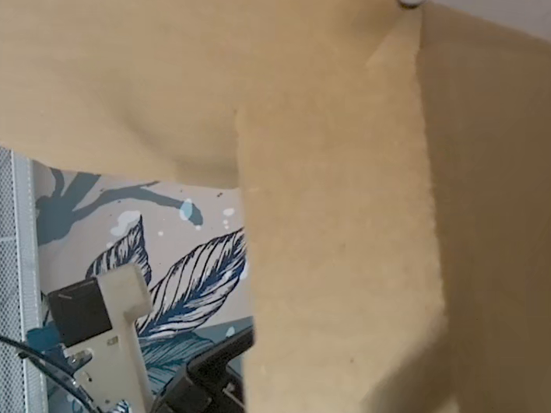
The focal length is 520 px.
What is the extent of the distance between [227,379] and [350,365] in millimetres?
253

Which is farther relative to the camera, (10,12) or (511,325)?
(10,12)

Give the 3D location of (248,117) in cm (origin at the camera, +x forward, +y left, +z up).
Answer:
(14.0, 0.5, 2.1)

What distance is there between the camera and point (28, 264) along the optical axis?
83.7cm

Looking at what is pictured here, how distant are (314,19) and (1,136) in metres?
0.19

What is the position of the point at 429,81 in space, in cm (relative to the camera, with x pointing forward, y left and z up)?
(8.6, -2.6, 2.0)

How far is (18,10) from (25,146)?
0.16 m

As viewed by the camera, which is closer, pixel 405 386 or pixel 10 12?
pixel 405 386

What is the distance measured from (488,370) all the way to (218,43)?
0.08 metres

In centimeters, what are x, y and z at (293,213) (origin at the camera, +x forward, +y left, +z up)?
(12.4, -0.5, -0.1)

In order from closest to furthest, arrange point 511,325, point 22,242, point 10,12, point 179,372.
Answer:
point 511,325
point 10,12
point 179,372
point 22,242

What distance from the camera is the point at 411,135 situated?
0.292ft

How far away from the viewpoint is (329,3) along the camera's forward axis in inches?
3.57

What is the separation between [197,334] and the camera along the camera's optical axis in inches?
34.38

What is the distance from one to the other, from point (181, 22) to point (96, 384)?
0.955 feet

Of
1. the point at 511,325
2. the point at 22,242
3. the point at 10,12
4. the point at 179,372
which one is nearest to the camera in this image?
the point at 511,325

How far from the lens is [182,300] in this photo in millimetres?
879

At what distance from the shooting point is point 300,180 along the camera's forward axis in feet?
0.40

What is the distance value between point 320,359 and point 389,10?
0.07 m

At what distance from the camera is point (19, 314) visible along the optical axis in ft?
2.73

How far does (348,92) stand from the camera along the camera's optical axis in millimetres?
103

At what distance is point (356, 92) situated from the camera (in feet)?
0.33

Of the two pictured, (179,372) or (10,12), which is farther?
(179,372)
